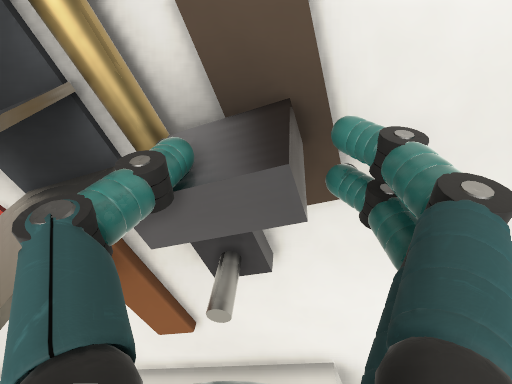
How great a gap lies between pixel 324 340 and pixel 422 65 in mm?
319

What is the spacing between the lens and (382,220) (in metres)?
0.102

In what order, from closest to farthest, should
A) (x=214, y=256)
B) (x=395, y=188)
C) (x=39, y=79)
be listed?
(x=395, y=188)
(x=39, y=79)
(x=214, y=256)

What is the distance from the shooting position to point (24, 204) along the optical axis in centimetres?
20.8

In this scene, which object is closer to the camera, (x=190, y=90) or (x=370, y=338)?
(x=190, y=90)

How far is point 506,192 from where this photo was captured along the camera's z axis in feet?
0.226

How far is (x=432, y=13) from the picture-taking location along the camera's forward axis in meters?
0.136

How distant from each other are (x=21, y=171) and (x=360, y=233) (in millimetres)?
274

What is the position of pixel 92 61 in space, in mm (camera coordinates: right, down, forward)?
(-84, -67, 144)

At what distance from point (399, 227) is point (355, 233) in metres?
0.141

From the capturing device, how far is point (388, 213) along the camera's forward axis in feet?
0.331

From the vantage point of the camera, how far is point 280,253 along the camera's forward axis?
0.836ft

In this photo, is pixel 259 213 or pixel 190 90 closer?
pixel 259 213

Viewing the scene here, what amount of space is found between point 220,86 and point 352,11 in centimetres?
7.7

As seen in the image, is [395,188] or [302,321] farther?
[302,321]

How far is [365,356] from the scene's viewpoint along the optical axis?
1.185 ft

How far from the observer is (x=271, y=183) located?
0.109m

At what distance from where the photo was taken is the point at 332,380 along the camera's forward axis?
0.365m

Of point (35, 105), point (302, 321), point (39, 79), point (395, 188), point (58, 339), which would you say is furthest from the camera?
point (302, 321)

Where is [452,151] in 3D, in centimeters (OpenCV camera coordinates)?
(12.5, -2.6, 17.8)

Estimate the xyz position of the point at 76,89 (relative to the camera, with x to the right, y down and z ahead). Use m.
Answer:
(-0.114, -0.065, 0.178)

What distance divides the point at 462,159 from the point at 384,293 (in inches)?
6.06

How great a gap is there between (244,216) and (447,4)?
139 millimetres
